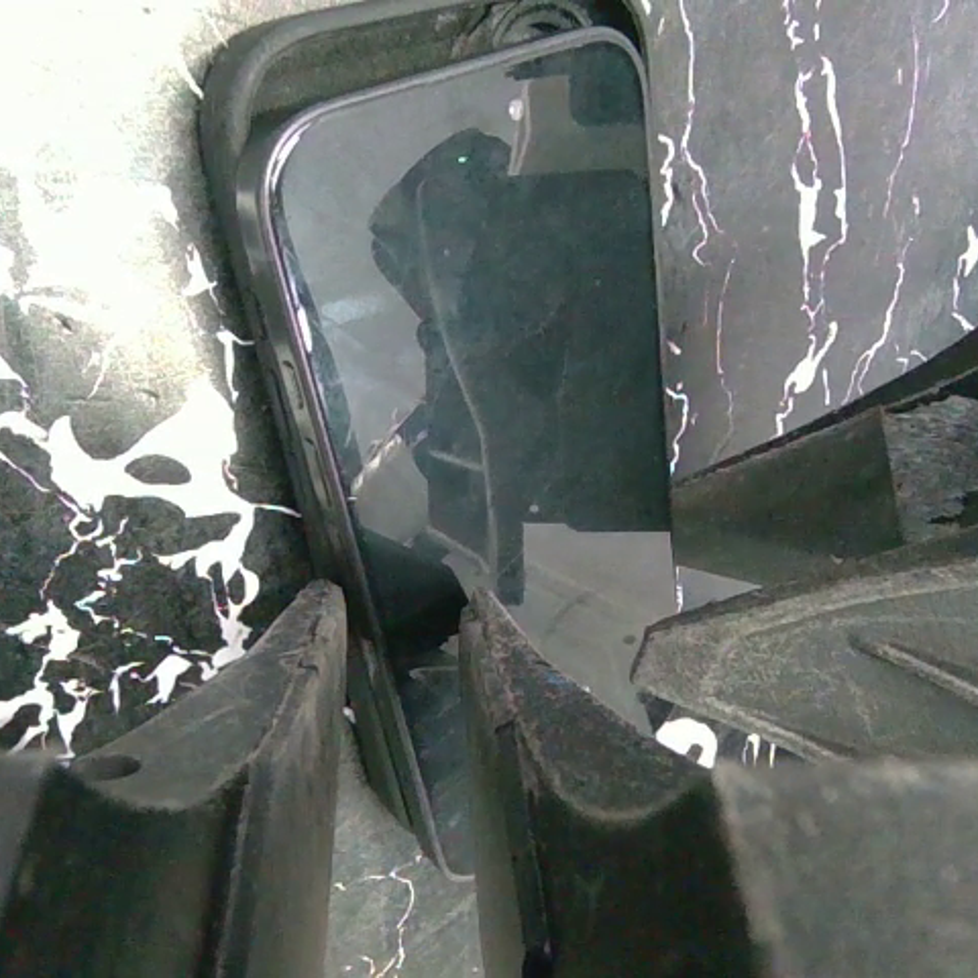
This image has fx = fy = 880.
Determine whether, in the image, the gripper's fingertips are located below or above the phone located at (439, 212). below
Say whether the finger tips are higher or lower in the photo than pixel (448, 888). higher
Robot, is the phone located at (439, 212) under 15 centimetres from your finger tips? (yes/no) yes
